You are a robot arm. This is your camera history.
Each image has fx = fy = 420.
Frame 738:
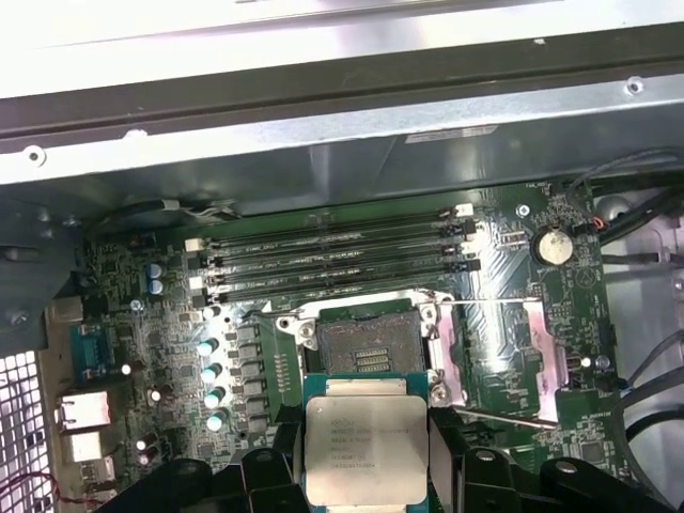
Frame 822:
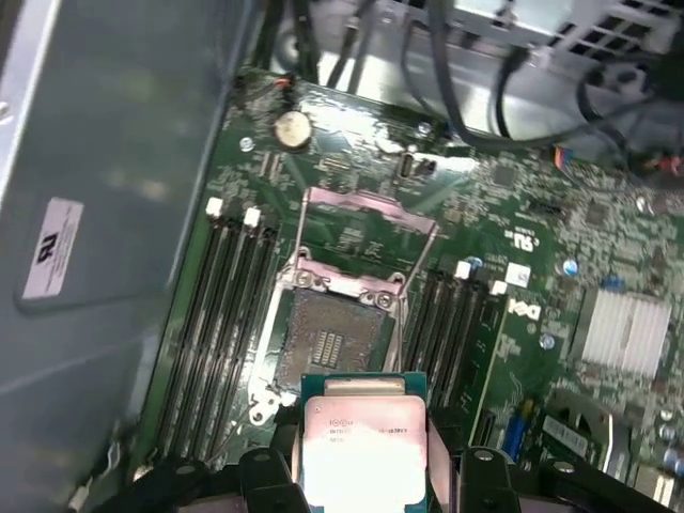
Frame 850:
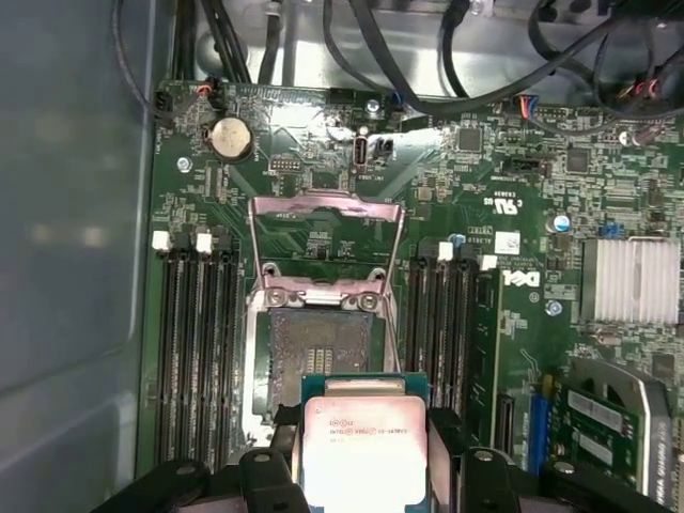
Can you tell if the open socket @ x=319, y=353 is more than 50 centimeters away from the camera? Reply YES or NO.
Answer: NO.
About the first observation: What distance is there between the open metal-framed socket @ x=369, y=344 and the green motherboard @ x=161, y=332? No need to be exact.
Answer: 12 centimeters.
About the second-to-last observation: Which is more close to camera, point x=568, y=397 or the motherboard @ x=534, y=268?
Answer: Point x=568, y=397.
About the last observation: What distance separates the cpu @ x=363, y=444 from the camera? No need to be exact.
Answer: 14 centimeters.
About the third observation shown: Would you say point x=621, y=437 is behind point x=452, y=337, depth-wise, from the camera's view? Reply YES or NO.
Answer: NO.
